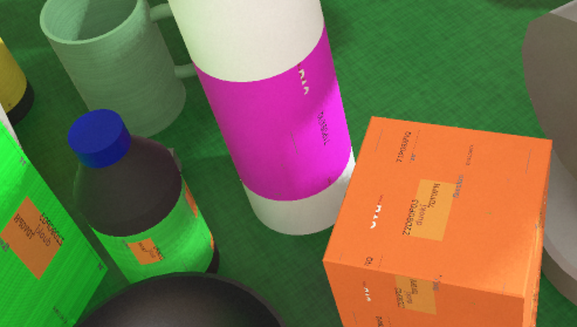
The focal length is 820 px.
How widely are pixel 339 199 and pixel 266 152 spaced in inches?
3.08

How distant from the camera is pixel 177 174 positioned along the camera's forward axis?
1.556 ft

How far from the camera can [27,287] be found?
48.7 cm

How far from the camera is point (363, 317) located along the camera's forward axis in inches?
13.35

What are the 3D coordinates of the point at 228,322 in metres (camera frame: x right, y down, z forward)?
(-0.036, 0.095, 0.497)

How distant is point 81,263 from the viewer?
52.9cm

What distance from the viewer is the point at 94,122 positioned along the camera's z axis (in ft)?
1.456

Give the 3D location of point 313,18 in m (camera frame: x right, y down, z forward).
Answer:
(0.013, -0.075, 0.424)

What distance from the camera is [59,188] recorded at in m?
0.611

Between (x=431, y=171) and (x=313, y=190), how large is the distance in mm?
191

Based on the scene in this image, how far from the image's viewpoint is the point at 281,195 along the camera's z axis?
1.673 ft

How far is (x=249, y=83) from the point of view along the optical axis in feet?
1.410

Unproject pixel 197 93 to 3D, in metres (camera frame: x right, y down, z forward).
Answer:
(-0.071, -0.054, 0.643)

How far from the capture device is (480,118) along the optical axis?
574 millimetres
